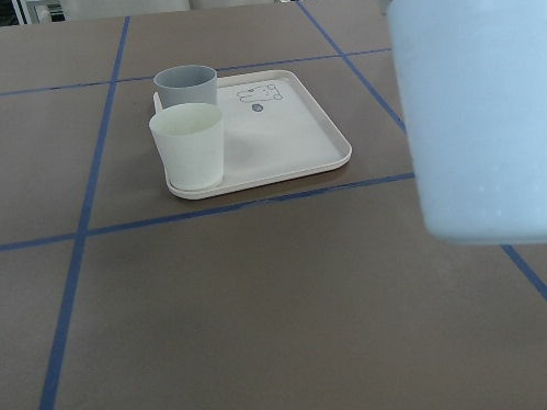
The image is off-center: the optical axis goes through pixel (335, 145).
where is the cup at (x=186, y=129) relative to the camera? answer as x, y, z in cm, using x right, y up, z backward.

[-16.7, 1.7, -57.0]

